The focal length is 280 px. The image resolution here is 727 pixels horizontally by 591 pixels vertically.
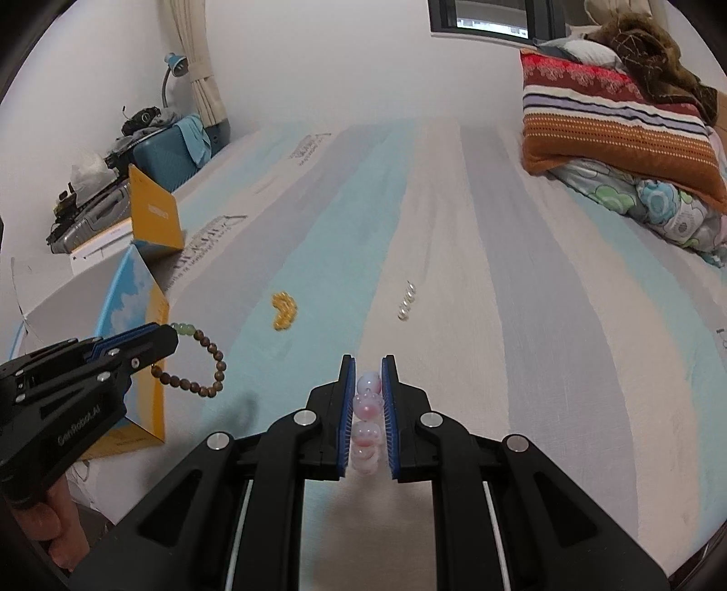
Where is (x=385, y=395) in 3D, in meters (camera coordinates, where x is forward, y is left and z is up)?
(0.100, -0.005, -0.037)

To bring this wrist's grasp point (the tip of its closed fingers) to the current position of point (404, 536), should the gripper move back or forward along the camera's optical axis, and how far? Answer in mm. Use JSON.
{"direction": "forward", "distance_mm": 22}

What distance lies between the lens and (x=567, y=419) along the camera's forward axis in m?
0.197

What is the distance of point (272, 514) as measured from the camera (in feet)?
0.134

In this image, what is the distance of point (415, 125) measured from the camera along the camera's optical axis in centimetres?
91.4

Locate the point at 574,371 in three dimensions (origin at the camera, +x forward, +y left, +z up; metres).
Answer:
(0.231, -0.215, -0.080)

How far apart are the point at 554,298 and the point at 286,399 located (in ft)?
1.118

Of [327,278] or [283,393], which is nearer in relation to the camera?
[283,393]

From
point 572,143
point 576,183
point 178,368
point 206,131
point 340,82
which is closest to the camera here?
point 178,368

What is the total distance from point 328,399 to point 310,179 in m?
0.689

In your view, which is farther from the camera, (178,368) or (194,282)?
(194,282)

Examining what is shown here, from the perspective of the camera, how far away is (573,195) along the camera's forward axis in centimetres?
56.7

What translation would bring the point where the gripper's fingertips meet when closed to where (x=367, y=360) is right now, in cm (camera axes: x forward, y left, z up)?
(13.9, 0.5, -2.6)

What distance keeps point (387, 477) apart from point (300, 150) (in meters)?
0.962

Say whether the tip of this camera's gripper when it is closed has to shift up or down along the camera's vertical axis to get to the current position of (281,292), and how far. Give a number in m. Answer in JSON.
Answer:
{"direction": "up", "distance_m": 0.041}

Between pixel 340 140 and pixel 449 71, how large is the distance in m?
0.515

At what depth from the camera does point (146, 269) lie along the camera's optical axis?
296 millimetres

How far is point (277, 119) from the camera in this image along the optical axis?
1.021 meters

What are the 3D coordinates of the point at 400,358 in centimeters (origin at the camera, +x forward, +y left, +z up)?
(26.9, -2.9, -6.0)

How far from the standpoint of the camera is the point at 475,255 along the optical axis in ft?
1.270

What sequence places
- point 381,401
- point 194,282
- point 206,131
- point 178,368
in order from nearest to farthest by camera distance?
point 381,401 < point 178,368 < point 194,282 < point 206,131

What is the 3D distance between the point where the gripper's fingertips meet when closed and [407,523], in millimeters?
140

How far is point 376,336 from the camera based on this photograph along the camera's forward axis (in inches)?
11.40

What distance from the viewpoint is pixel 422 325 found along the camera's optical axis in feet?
0.975

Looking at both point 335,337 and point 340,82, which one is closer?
point 335,337

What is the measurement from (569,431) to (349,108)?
1.210 m

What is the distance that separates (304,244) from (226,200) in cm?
38.7
